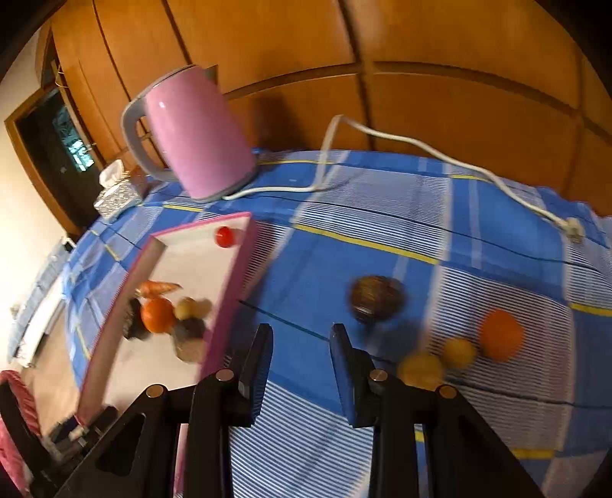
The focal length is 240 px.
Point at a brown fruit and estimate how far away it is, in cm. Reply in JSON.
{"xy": [377, 298], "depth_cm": 17.5}
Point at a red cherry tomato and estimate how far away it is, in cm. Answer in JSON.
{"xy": [225, 236], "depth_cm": 27.2}
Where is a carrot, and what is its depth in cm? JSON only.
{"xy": [159, 287], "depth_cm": 25.3}
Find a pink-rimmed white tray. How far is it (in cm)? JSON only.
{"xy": [233, 284], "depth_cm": 21.8}
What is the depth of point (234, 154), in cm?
34.3
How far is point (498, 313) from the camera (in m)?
0.13
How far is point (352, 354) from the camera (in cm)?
9.1
